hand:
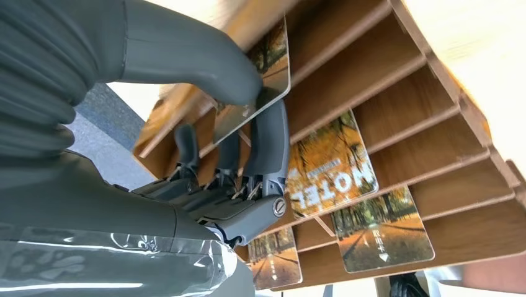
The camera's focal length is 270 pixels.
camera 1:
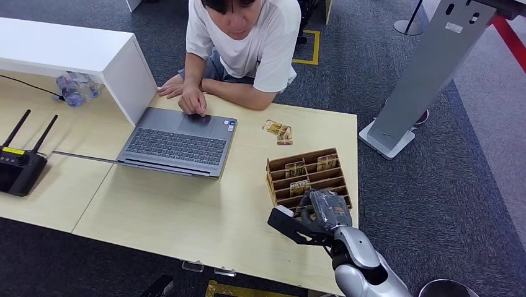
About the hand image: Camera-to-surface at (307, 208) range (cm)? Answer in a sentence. The camera is separated from the surface at (307, 208) by 13.4 cm.
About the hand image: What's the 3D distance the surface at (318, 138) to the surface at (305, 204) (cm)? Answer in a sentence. The distance separating the surface at (318, 138) and the surface at (305, 204) is roughly 3.4 cm.
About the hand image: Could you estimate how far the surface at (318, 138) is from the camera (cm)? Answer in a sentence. The camera sees the surface at (318, 138) at a depth of 13.7 cm.
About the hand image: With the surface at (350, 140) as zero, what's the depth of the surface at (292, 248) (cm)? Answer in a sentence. Compared with the surface at (350, 140), the surface at (292, 248) is farther from the lens by 5.7 cm.
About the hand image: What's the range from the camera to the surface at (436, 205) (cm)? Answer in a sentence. Relative to the camera, the surface at (436, 205) sits at a depth of 12.5 cm.
